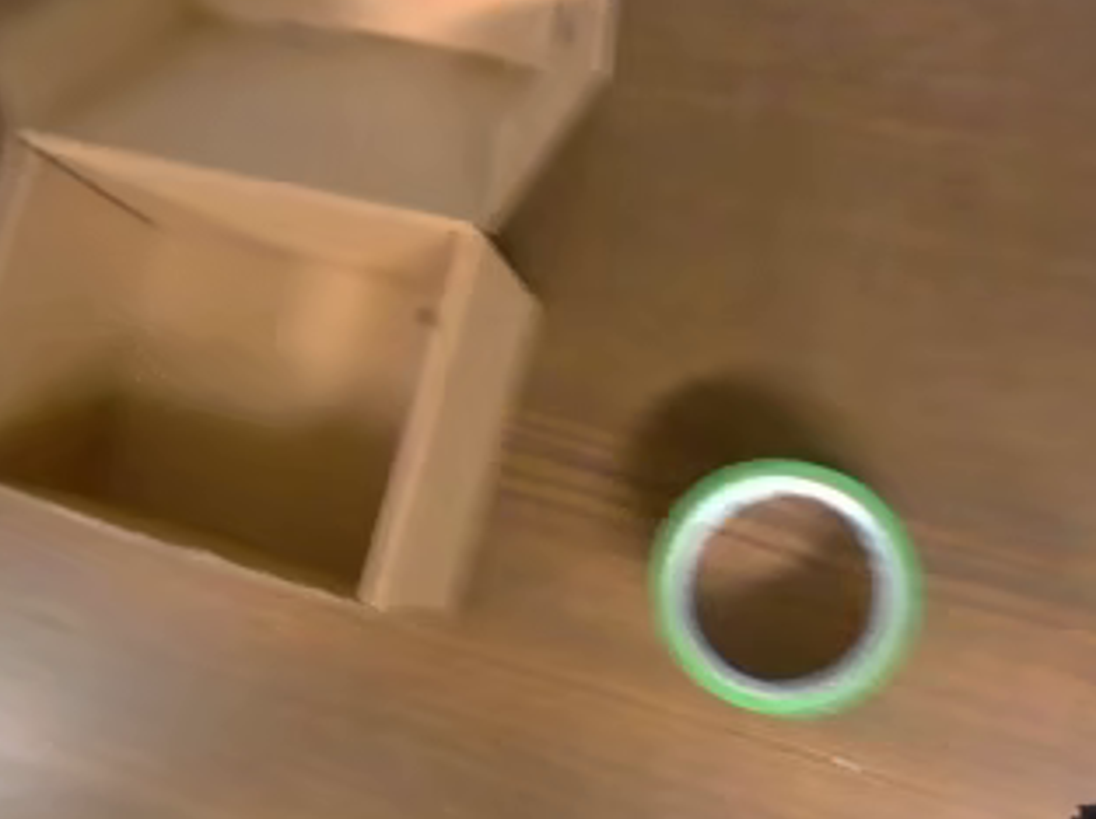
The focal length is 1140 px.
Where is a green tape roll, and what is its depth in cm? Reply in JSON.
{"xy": [737, 488], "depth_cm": 40.6}
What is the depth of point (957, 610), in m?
0.43
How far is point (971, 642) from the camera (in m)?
0.43
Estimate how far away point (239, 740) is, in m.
0.50
